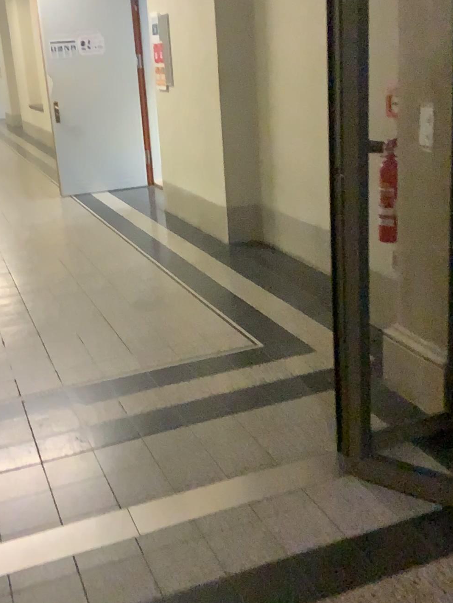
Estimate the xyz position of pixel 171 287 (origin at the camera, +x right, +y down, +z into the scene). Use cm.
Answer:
(-35, -9, 474)

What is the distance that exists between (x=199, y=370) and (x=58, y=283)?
5.69 feet

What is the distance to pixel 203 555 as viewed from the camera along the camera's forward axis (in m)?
2.30

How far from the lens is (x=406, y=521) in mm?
2408

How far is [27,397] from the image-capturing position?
3.39 m

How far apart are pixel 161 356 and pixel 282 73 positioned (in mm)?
2247

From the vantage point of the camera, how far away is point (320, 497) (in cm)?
256

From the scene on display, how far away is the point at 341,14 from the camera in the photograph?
2.15 metres

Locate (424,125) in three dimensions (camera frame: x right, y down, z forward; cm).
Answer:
(75, -67, 278)

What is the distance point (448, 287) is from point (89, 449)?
4.91 ft

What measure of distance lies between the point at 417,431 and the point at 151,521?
1096 millimetres

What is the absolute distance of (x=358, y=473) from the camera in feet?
8.69

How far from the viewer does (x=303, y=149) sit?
15.9ft

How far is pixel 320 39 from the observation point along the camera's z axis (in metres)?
4.50

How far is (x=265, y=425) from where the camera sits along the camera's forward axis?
3039 mm

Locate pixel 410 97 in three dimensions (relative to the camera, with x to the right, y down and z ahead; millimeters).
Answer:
(712, -790, 2824)

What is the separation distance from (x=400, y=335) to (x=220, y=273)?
1.99 metres
